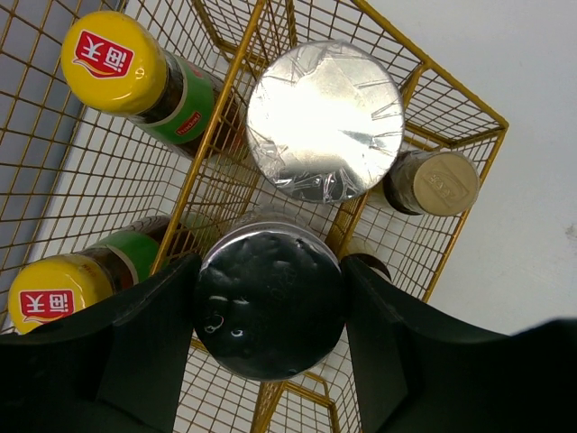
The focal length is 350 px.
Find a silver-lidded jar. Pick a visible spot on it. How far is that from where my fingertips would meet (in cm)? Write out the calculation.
Where the fingertips would meet: pixel (271, 262), depth ≈ 14.9 cm
Silver-lidded jar: pixel (271, 302), depth ≈ 12.0 cm
Ahead = object depth - fingertip depth = 12.0 - 14.9 = -2.9 cm
Right of the fingertips ≈ 0.1 cm
Down from the fingertips ≈ 1.0 cm
Total distance = √(ahead² + right² + down²) = √((-2.9)² + 0.1² + 1.0²) = 3.1 cm
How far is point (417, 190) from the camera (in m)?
0.155
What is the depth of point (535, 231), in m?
0.336
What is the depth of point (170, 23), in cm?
33.6
